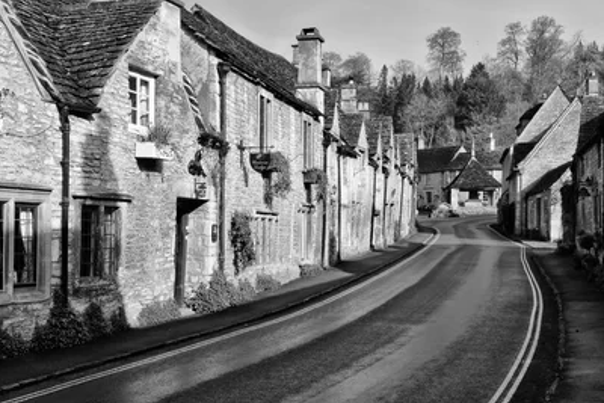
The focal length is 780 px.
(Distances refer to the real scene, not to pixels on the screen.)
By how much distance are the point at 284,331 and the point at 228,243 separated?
6216 mm

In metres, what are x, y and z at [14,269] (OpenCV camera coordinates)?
(-5.39, 1.27, 14.52)

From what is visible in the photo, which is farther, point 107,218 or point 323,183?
point 323,183

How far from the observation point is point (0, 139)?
13974 mm

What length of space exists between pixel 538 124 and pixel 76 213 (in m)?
64.1

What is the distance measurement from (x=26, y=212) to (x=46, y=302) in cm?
183

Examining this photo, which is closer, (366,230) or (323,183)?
(323,183)

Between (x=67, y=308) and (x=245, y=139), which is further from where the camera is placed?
(x=245, y=139)

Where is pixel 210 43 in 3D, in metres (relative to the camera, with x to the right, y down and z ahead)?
(-2.68, -4.64, 22.72)

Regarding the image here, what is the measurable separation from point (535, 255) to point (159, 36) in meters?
28.4

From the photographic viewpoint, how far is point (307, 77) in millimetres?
35959

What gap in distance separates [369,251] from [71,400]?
37779 millimetres

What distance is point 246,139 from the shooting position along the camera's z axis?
2579 centimetres

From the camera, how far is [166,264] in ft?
64.4

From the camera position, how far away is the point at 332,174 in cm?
3965

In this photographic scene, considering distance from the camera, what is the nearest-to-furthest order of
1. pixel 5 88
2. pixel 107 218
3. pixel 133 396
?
pixel 133 396 → pixel 5 88 → pixel 107 218

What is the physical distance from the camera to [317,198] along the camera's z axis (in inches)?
1381

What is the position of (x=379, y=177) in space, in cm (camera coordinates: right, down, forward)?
(543, -170, 5524)

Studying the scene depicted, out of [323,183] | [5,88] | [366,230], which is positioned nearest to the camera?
[5,88]

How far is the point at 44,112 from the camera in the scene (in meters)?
15.1

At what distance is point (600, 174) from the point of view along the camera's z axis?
108ft

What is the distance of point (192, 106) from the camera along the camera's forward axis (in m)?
21.1

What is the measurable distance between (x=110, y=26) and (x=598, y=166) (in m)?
22.9
